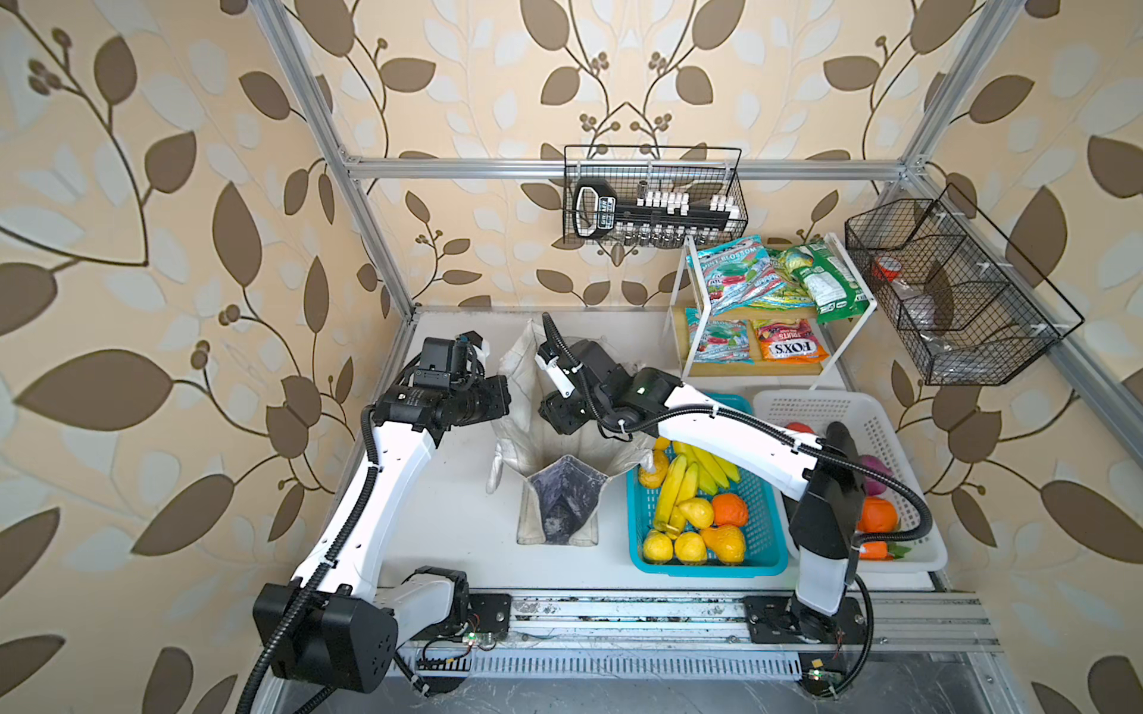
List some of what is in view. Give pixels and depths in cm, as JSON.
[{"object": "red Fox's candy bag", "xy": [784, 343], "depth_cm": 91.3}, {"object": "aluminium base rail", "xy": [501, 623], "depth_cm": 74.7}, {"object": "orange fruit", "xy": [727, 508], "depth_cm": 81.9}, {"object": "yellow pear", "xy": [727, 541], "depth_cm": 78.1}, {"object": "black tool set in basket", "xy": [650, 218], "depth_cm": 85.3}, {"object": "white wire shelf rack", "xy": [753, 310], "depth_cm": 76.6}]
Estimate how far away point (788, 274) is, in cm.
79.0
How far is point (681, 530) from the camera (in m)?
0.832
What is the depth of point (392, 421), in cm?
50.6
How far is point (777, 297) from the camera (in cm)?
74.9
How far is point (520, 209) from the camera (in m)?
1.021
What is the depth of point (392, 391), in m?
0.540
